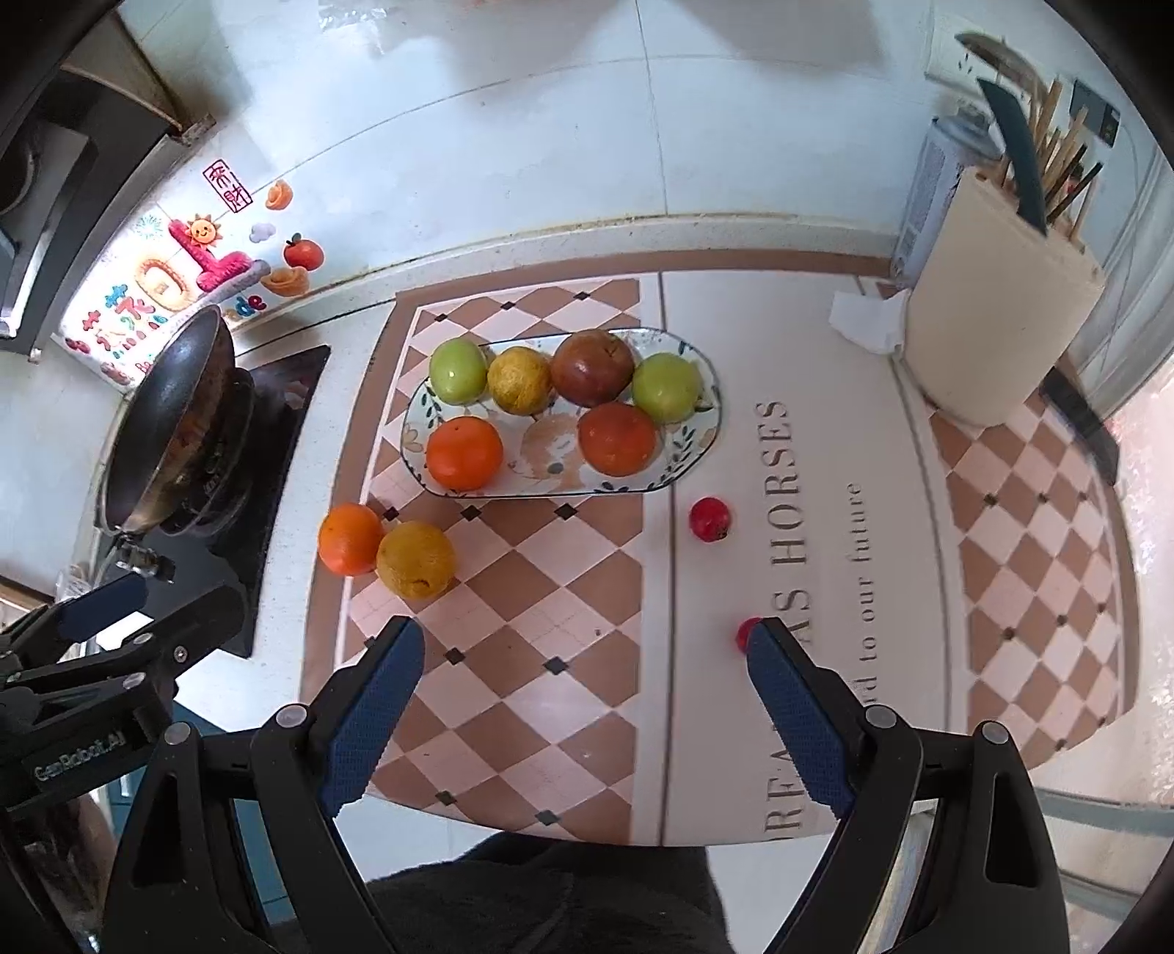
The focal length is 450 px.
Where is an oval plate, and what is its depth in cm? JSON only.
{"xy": [544, 461], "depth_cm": 37.3}
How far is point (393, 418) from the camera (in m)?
0.438
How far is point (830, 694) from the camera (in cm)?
7.5
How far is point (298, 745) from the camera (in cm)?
6.2
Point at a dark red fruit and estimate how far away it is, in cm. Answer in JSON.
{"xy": [711, 514], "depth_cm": 31.3}
